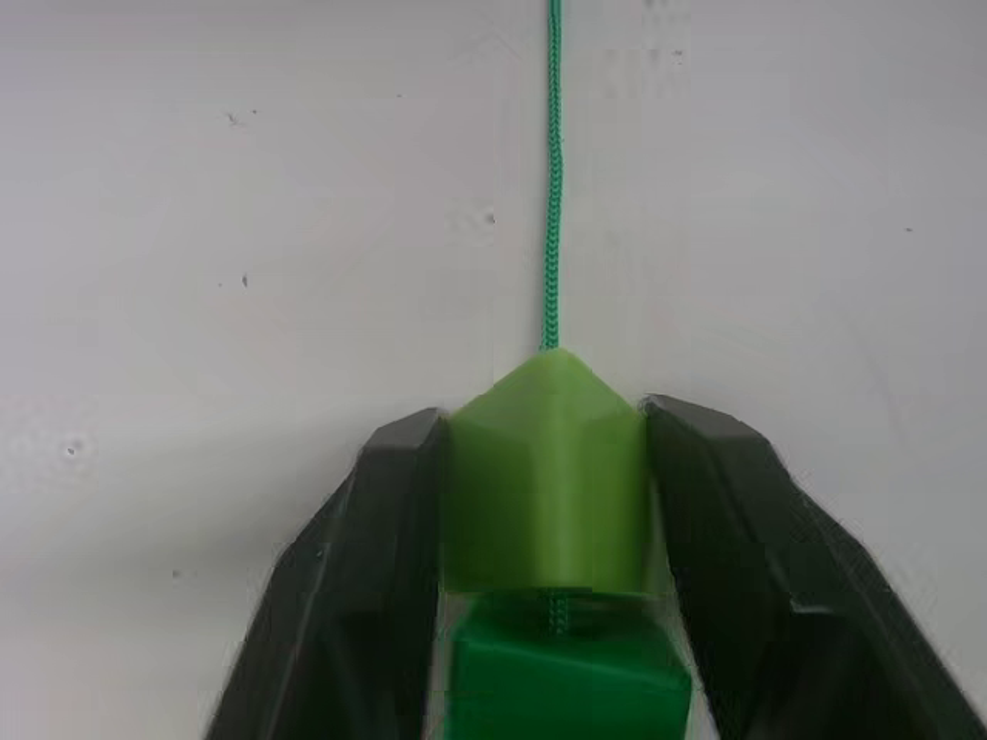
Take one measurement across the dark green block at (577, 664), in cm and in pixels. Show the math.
True size ≈ 2.9 cm
Endpoints: (452, 664), (680, 664)
Apparent size = 680 - 452 = 228 px
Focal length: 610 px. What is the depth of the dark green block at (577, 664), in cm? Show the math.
Depth = focal length × true size / apparent size = 610 × 2.9 / 228 = 7.8 cm
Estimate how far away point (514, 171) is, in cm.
11.1
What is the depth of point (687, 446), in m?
0.08
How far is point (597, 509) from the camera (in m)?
0.08
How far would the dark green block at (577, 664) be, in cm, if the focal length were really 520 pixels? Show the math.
Depth = focal length × true size / apparent size = 520 × 2.9 / 228 = 6.6 cm
